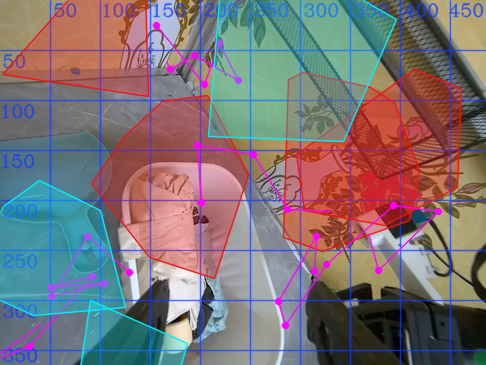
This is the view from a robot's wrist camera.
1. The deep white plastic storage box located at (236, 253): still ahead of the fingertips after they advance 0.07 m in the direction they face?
Yes
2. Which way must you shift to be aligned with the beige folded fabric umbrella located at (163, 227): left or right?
Compared with the jaws, the beige folded fabric umbrella located at (163, 227) is off to the left.
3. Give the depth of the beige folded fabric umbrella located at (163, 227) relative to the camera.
Looking through the camera, the beige folded fabric umbrella located at (163, 227) is about 0.198 m away.
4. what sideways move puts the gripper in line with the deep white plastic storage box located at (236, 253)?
Taken left-right from the claw, the deep white plastic storage box located at (236, 253) is located 0.002 m to the right.
